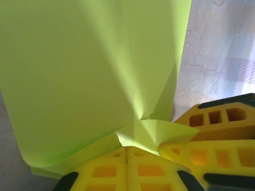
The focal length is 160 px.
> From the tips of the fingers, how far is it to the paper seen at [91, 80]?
The gap from the gripper tips to the paper seen at [91, 80] is around 5.2 cm.
